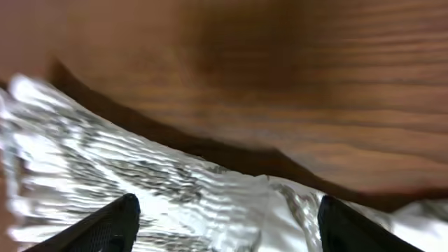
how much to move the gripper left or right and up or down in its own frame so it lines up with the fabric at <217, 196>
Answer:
5 mm left / 32 mm down.
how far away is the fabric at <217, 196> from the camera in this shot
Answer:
145 mm.
